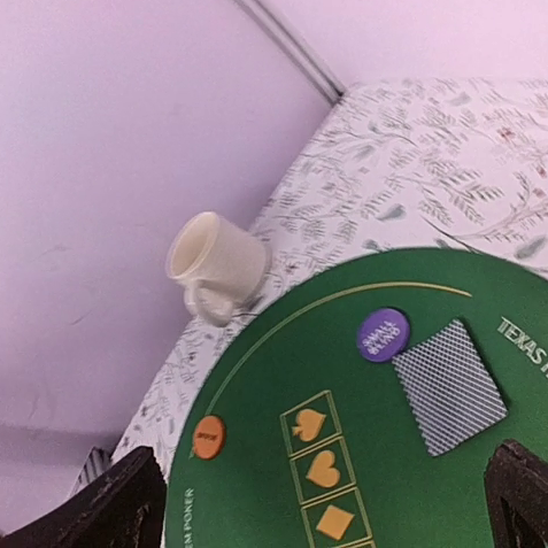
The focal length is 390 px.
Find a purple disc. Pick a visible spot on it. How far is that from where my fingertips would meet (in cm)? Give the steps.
Where the fingertips would meet: pixel (325, 470), depth ≈ 9.3 cm
Purple disc: pixel (383, 336), depth ≈ 31.8 cm
Forward = object depth - fingertip depth = 31.8 - 9.3 = 22.5 cm
Right of the fingertips ≈ 5.0 cm
Down from the fingertips ≈ 0.2 cm
Distance = sqrt(forward^2 + right^2 + down^2) = sqrt(22.5^2 + 5.0^2 + 0.2^2) = 23.0 cm
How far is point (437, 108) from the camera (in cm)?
42.2
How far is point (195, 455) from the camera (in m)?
0.390
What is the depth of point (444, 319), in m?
0.294
